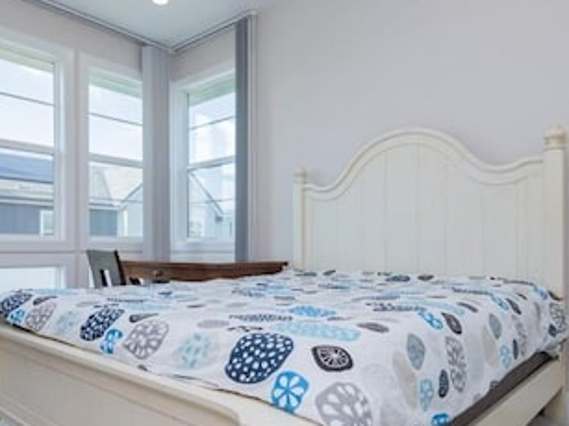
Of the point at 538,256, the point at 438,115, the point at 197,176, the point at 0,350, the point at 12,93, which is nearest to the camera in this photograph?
the point at 0,350

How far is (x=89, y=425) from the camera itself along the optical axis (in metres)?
1.37

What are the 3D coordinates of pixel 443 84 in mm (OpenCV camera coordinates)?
(884, -728, 3027)

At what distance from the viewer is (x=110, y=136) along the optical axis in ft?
13.8

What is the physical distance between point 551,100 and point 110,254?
8.80 ft

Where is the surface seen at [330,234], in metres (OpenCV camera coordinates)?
(0.28, 0.16, 3.29)

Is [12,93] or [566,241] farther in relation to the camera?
[12,93]

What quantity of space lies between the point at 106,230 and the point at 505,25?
3223 mm

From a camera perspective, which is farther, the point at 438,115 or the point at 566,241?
the point at 438,115

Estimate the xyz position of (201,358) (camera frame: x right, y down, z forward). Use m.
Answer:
(-0.20, 0.35, 1.11)

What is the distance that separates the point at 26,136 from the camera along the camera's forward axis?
11.8 ft

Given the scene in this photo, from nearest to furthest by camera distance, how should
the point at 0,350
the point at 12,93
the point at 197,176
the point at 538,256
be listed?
1. the point at 0,350
2. the point at 538,256
3. the point at 12,93
4. the point at 197,176

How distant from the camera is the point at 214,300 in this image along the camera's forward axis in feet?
5.60

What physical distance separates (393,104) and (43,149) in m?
2.63

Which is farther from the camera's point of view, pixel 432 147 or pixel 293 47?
pixel 293 47

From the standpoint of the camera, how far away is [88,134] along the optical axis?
390 cm

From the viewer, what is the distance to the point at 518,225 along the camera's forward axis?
8.53 feet

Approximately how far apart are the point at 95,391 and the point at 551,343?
1.88 meters

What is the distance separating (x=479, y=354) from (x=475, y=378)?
0.27 ft

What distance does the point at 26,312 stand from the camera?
165 cm

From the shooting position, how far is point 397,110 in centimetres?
320

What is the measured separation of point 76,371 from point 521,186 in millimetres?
2261

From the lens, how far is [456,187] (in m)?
2.79
